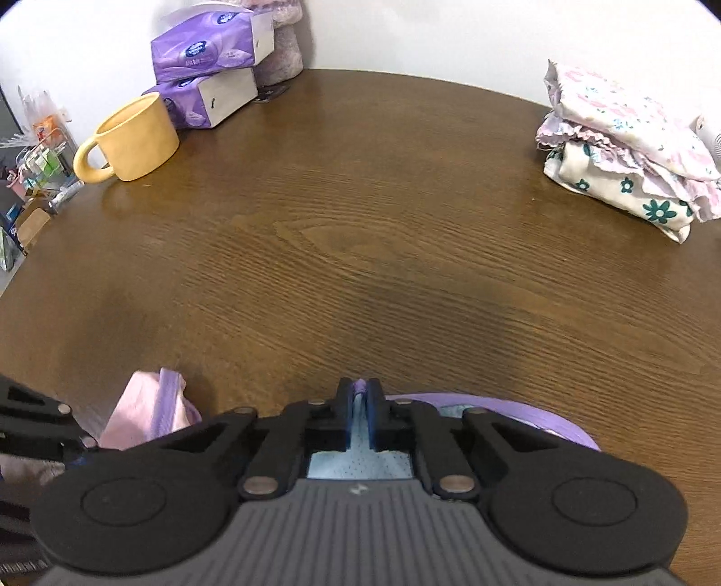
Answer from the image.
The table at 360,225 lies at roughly 9.6 in from the camera.
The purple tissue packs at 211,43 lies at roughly 10.4 in from the camera.
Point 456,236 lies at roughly 9.1 in from the camera.
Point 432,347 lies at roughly 7.4 in from the camera.
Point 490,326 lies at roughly 7.6 in from the camera.
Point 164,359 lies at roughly 7.7 in from the camera.
